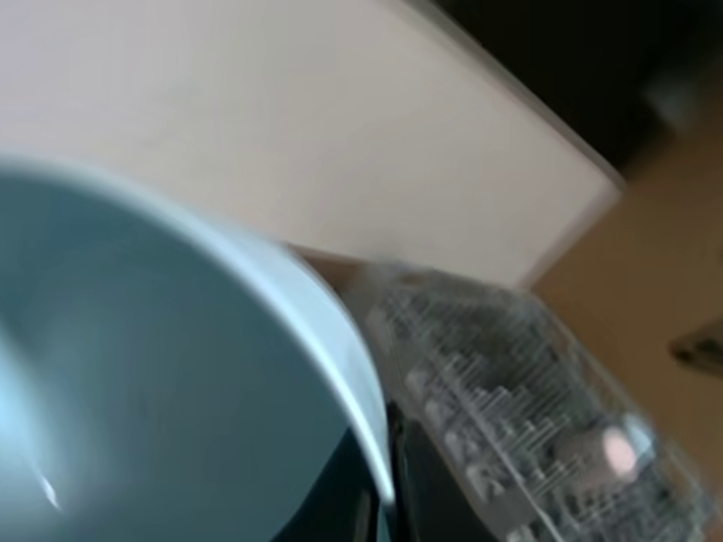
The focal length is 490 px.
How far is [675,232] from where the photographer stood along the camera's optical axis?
38.11 inches

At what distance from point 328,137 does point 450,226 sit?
364 mm

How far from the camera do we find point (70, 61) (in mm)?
446

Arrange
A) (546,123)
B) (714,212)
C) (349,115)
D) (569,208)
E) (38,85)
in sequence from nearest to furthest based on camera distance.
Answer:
(38,85)
(349,115)
(546,123)
(714,212)
(569,208)

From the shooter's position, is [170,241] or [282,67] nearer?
[170,241]

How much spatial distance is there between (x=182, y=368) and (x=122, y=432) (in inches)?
0.98

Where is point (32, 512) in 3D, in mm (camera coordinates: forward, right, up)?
(123, -80, -59)

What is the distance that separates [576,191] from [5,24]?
101.8cm

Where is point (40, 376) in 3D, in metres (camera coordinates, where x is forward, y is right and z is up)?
(0.126, -0.080, -0.026)

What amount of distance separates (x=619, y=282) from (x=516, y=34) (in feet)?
2.014

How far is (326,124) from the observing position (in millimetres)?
629

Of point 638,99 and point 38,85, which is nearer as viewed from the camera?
point 38,85

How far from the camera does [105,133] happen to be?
504 millimetres

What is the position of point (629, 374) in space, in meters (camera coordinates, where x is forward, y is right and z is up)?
(1.010, 0.570, -0.221)

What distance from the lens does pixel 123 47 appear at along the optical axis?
0.459 metres

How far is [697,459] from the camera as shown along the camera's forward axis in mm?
914

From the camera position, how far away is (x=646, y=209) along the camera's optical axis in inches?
39.72

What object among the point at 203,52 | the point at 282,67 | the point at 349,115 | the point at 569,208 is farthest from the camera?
the point at 569,208

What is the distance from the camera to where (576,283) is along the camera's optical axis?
3.622 ft

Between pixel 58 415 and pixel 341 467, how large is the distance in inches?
3.64

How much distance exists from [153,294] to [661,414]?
110.9 centimetres

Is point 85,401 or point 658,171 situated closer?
point 85,401

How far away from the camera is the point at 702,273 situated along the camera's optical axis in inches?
36.60
